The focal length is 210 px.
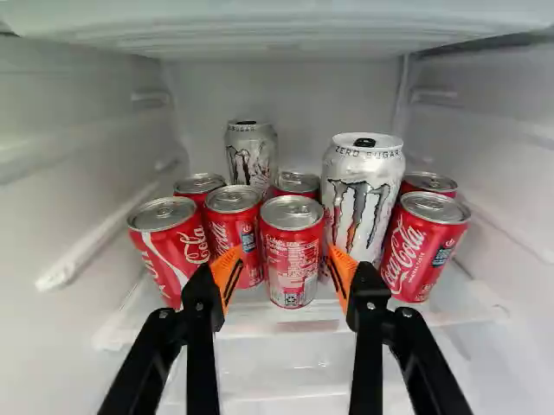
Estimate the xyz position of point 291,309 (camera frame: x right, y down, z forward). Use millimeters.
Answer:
(4, 86, 195)

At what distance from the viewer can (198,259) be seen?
0.609 feet

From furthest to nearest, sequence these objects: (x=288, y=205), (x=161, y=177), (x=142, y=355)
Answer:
(x=161, y=177)
(x=288, y=205)
(x=142, y=355)

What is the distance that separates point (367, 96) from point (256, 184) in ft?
0.835

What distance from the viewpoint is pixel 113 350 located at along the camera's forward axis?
199 mm

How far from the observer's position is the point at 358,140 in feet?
0.591

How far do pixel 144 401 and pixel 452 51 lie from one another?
414 millimetres

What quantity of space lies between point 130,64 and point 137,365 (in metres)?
0.302

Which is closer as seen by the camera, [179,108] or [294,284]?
[294,284]

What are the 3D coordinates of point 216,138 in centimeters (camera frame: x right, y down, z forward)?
(-12.4, -14.0, 36.6)

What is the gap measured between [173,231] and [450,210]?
22.8 centimetres

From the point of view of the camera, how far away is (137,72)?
24.4 cm

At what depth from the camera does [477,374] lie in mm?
231

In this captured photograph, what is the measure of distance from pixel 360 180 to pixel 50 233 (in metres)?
0.238

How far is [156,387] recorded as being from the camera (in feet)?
0.317

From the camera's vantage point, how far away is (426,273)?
0.185 meters

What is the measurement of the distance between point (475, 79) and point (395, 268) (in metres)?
0.224

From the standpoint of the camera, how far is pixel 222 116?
1.148 ft

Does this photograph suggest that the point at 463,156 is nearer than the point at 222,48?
No

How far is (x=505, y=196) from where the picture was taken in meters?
0.198

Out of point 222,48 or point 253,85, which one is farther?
point 253,85

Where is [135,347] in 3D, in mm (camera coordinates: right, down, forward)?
(-73, 63, 99)

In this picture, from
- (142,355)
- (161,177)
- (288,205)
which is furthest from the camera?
(161,177)
